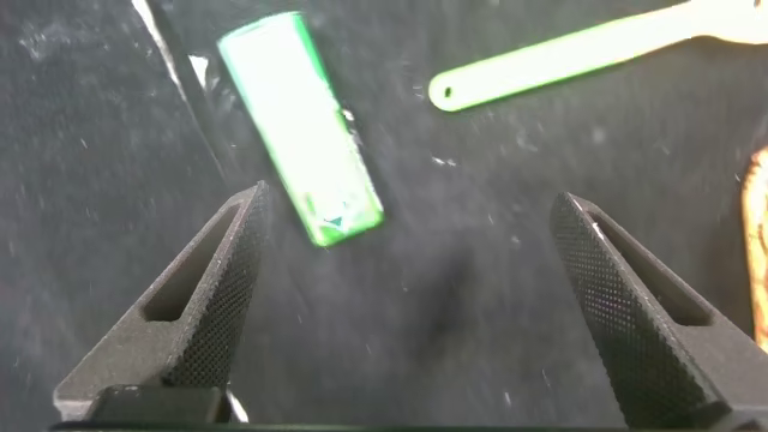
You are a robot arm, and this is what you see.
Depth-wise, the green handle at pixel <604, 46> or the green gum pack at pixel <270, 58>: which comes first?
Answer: green gum pack
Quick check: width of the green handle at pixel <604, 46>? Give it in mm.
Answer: 16
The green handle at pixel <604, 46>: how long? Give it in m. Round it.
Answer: 0.11
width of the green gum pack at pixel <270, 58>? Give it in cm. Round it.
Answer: 3
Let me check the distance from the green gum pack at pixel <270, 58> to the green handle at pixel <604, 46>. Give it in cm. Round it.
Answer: 13
